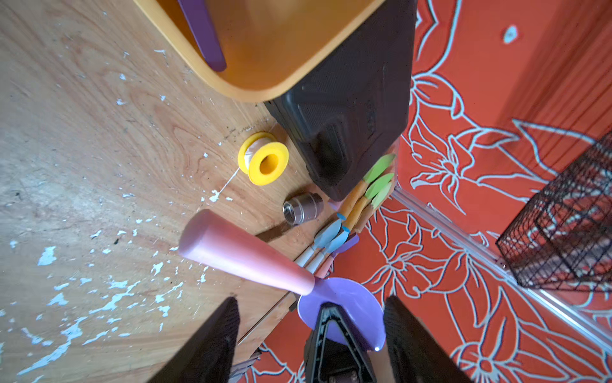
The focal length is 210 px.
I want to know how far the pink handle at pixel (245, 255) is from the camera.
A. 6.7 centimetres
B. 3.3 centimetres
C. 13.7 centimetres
C
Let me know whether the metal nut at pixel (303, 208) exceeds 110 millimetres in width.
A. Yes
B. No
B
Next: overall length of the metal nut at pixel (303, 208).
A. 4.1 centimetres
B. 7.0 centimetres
B
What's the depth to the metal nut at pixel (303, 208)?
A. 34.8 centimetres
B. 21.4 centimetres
A
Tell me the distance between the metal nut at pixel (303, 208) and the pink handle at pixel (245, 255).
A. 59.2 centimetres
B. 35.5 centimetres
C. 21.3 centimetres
C
